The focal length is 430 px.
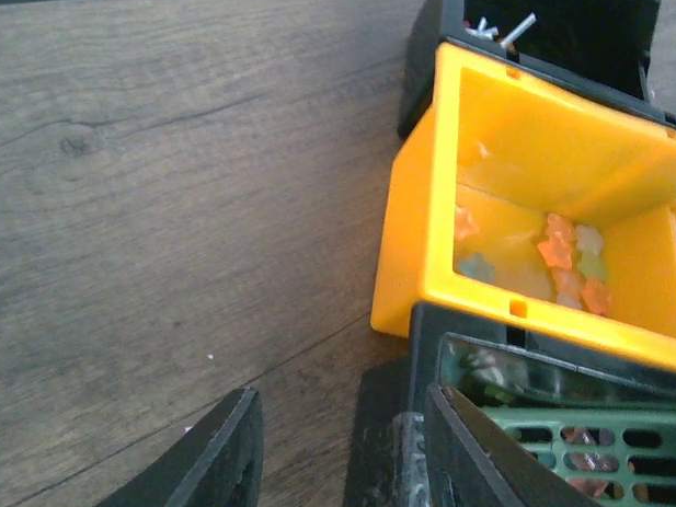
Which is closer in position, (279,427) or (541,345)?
(541,345)

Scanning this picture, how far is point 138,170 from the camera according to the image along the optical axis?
0.207 meters

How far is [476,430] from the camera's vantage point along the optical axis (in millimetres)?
69

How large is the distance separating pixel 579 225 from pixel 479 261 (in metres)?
0.079

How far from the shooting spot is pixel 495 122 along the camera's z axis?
0.684ft

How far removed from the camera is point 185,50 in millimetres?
242

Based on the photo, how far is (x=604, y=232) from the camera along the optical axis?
0.858 ft

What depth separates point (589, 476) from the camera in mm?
176

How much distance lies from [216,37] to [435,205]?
0.600 ft

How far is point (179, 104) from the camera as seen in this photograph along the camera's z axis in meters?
0.227

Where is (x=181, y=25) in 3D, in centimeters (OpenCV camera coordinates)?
(-9.1, -13.2, 24.8)

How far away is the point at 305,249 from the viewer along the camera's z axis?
215 millimetres

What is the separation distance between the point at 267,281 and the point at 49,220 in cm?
9.8

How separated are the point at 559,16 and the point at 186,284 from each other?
298 mm

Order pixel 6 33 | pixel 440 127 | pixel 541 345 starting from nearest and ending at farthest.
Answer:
pixel 541 345 < pixel 440 127 < pixel 6 33

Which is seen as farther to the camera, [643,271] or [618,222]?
[618,222]

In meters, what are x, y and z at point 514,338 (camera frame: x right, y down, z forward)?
(0.058, 0.028, 0.139)

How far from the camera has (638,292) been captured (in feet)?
0.758

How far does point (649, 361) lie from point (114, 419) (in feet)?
0.654

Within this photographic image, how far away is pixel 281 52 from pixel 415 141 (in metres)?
0.121

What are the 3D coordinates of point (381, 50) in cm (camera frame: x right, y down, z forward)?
(2.9, -13.6, 28.7)

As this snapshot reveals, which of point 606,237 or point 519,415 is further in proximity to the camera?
point 606,237

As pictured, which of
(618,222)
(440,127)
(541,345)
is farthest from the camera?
(618,222)
